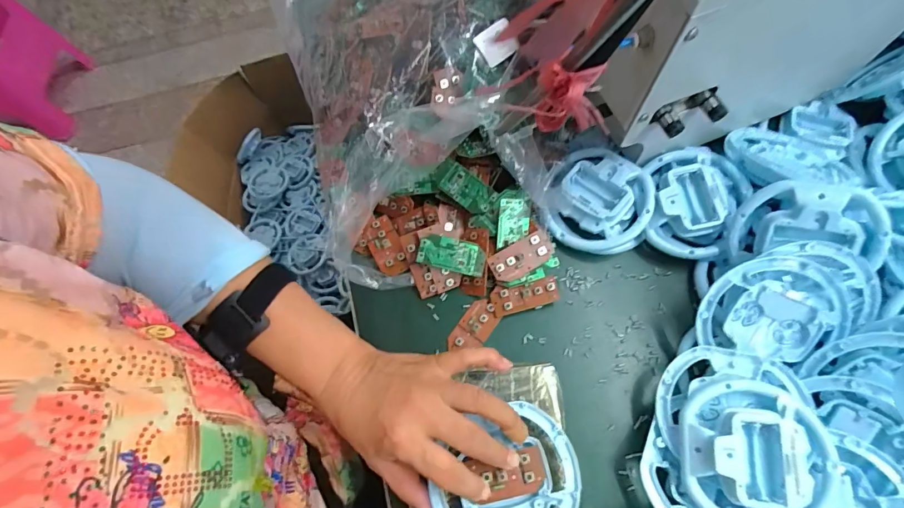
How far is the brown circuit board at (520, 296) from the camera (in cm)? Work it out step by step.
Endpoints: (491, 302), (557, 286)
Physical size ≈ 6.3 cm
Apparent size = √((557 - 491)² + (302 - 286)²) = 68 px
Focal length ≈ 430 px
Depth = focal length · physical size / apparent size = 430 · 6.3 / 68 = 39.8 cm
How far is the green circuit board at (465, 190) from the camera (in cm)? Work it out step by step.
Endpoints: (438, 168), (491, 206)
Physical size ≈ 6.0 cm
Apparent size = √((491 - 438)² + (206 - 168)²) = 65 px
Depth = focal length · physical size / apparent size = 430 · 6.0 / 65 = 39.7 cm
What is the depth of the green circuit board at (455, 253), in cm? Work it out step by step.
Endpoints: (418, 247), (485, 263)
Physical size ≈ 6.3 cm
Apparent size = √((485 - 418)² + (263 - 247)²) = 69 px
Depth = focal length · physical size / apparent size = 430 · 6.3 / 69 = 39.3 cm
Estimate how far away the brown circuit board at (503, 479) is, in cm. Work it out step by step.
Endpoints: (466, 466), (541, 451)
Physical size ≈ 5.5 cm
Apparent size = √((541 - 466)² + (466 - 451)²) = 76 px
Depth = focal length · physical size / apparent size = 430 · 5.5 / 76 = 31.1 cm
